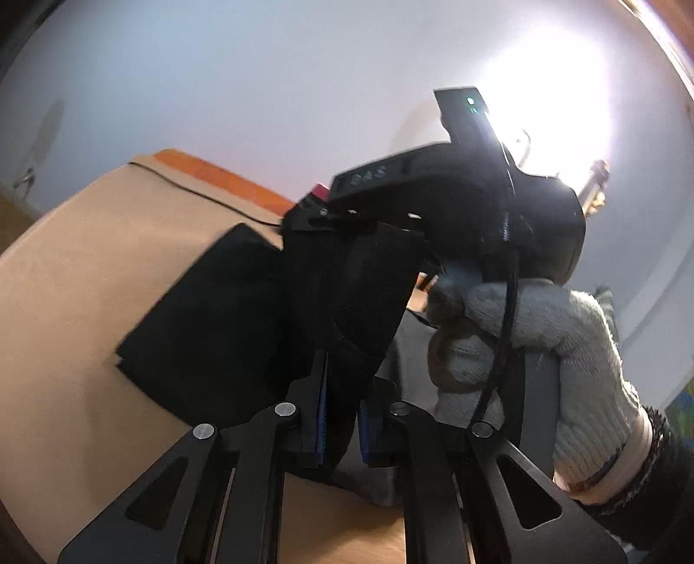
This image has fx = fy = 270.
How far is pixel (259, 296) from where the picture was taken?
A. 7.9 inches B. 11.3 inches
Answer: A
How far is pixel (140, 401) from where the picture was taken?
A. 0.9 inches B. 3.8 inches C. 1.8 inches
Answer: B
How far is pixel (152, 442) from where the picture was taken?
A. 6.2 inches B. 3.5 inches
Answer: B
